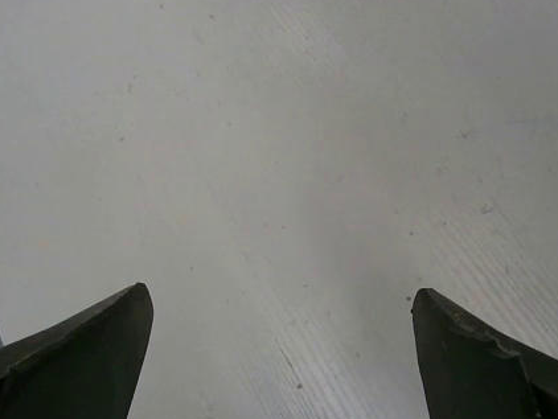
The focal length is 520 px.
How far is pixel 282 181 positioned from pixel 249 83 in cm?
6.4

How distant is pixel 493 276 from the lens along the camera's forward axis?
24.8 cm

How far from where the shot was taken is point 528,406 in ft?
0.235

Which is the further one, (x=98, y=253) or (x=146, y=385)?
(x=98, y=253)

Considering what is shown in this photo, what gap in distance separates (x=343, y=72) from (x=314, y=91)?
0.064 ft

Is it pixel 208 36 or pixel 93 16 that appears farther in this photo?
pixel 93 16

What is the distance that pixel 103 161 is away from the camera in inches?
13.02

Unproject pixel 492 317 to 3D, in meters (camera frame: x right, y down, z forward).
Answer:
(0.104, 0.053, 0.244)

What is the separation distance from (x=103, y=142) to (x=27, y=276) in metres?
0.098

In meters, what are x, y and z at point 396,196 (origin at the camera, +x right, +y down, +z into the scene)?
(0.061, -0.007, 0.271)

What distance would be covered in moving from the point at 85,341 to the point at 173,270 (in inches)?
7.76

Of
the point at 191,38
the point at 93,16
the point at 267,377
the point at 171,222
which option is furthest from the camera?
the point at 93,16

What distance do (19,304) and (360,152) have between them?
0.762ft

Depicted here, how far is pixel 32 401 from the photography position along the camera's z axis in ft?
0.279

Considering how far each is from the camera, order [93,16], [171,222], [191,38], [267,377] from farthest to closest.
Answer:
[93,16] → [191,38] → [171,222] → [267,377]

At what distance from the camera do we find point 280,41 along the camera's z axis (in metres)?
0.310

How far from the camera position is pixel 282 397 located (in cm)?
26.7

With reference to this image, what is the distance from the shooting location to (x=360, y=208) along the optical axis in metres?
0.275

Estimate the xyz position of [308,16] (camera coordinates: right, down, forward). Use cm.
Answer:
(1.8, -11.2, 30.7)

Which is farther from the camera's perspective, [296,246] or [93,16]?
[93,16]

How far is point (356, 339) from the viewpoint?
26.2 centimetres

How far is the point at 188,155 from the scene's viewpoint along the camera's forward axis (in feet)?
1.028

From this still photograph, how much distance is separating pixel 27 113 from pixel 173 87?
0.110 metres
